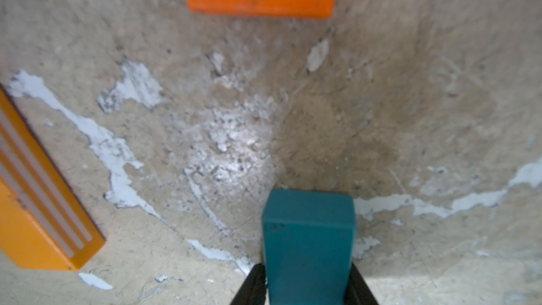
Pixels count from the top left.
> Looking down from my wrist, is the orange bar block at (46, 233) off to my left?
Yep
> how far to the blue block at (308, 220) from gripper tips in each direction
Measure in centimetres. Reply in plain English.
I can touch the blue block at (308, 220) with my fingertips by moving 0.2 centimeters right, 4.0 centimeters up and 1.2 centimeters back.
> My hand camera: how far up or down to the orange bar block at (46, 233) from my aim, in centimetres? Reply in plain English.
Looking through the wrist camera, the vertical separation between the gripper's forward line and the orange bar block at (46, 233) is 2.8 centimeters up.
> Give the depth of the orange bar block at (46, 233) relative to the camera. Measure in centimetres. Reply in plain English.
Looking through the camera, the orange bar block at (46, 233) is about 7.8 centimeters away.
